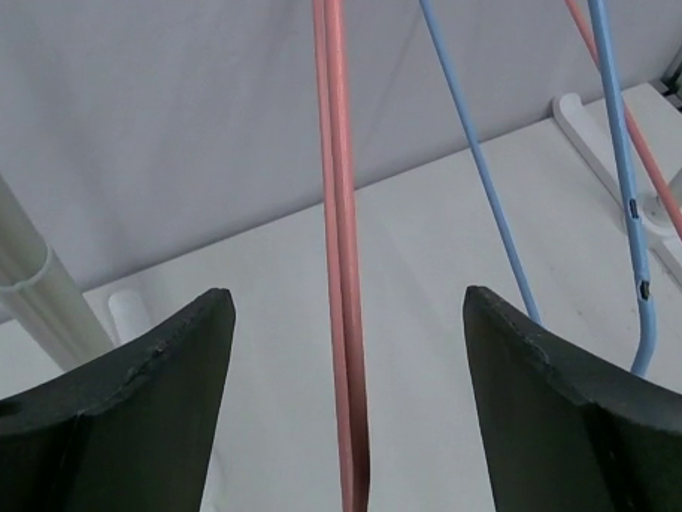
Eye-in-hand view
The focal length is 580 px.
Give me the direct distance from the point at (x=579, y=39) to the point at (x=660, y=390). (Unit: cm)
I'd say 63.8 centimetres.
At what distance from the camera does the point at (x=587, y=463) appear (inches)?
Depth: 3.0 inches.
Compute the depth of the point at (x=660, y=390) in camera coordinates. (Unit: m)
Close to 0.085 metres.
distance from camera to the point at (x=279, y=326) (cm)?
Its depth is about 56.0 centimetres.
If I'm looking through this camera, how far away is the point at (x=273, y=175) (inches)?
22.6 inches or so.
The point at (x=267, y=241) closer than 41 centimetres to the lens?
No
